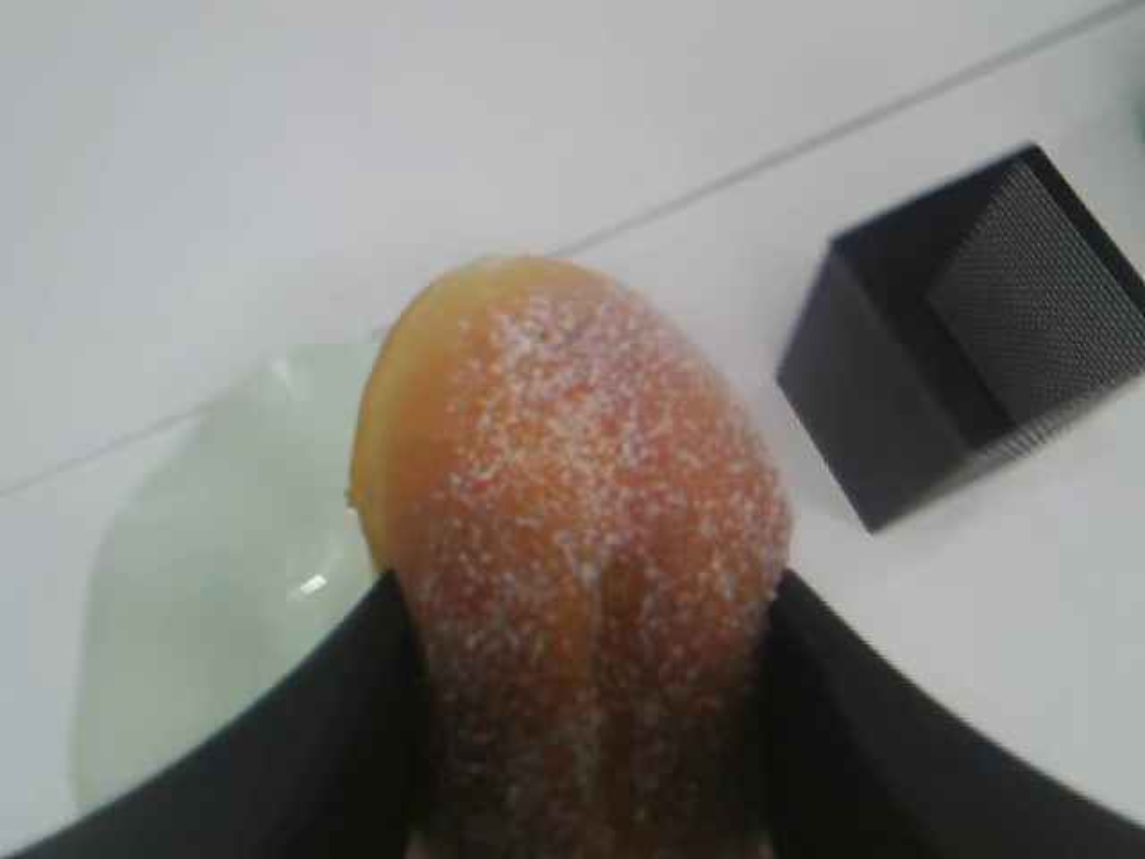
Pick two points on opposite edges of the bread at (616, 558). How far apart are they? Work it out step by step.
Actual span ≈ 5.2 cm
Endpoints: (376, 558), (784, 558)
Span in pixels = 784 - 376 = 408 px
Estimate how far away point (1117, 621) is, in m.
0.32
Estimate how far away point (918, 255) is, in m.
0.30
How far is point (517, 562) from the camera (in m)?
0.10
